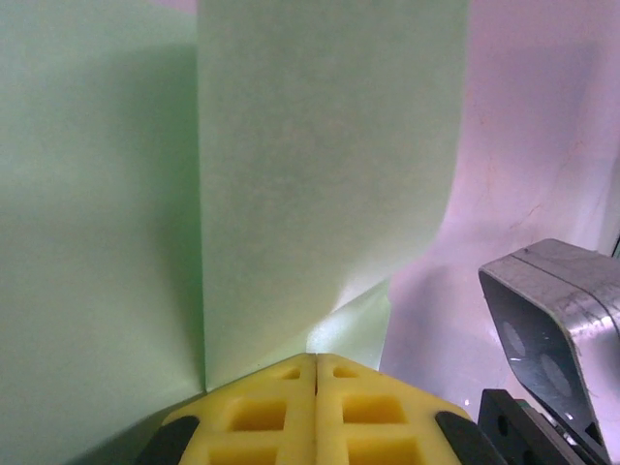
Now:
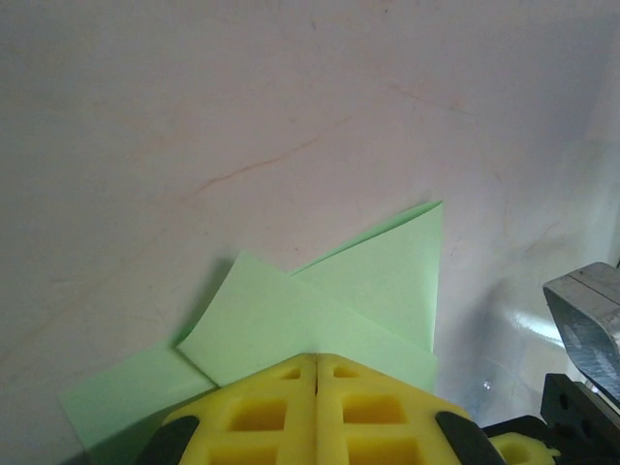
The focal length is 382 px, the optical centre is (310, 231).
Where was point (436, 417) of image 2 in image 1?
on the gripper
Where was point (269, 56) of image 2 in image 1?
out of view
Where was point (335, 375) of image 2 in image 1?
on the gripper
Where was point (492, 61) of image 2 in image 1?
out of view
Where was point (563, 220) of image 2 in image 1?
[549, 205]
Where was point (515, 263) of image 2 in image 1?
[499, 238]
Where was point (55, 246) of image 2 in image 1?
out of view
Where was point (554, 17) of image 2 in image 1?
out of view
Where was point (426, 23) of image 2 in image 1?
out of view
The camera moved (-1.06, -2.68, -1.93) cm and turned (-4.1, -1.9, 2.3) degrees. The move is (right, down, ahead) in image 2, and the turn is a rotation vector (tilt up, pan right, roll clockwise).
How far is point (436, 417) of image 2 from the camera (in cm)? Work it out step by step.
In image 1: it moves with the camera, so can't triangulate
Depth ≈ 6.2 cm
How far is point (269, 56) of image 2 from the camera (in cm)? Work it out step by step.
In image 1: out of view, so can't triangulate
Depth ≈ 6.4 cm
